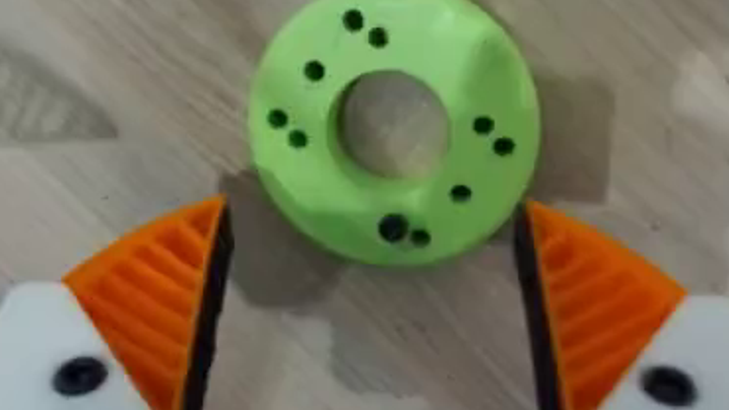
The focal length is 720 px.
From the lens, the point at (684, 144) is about 0.223m away.
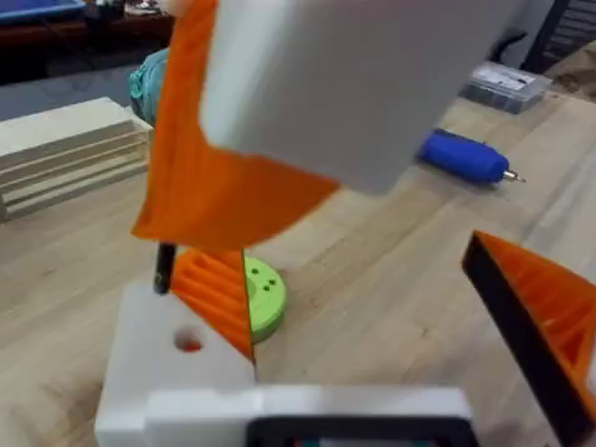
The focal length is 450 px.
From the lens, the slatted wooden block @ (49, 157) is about 0.458m away.
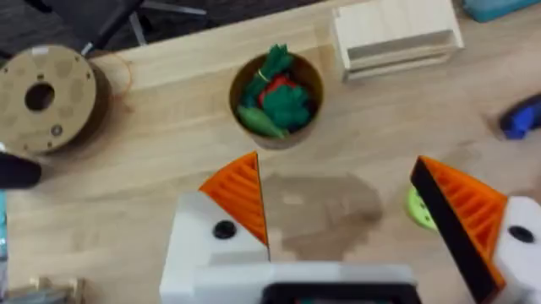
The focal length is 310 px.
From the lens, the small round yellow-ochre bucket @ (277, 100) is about 0.448m away.
